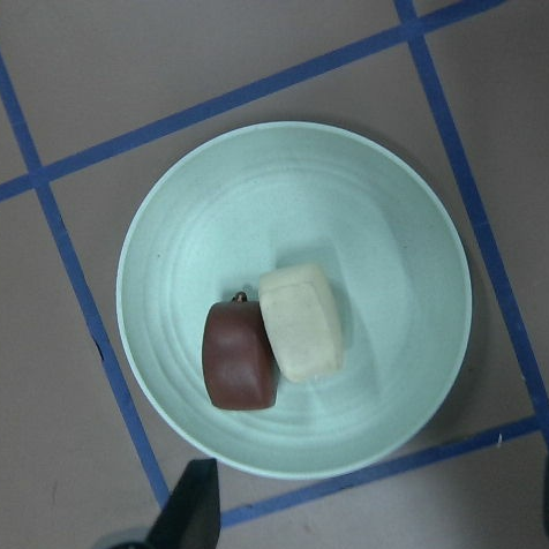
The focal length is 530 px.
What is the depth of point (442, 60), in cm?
30.3
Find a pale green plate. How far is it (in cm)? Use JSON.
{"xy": [268, 196], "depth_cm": 31.4}
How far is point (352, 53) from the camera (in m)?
0.306
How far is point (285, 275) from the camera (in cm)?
27.7
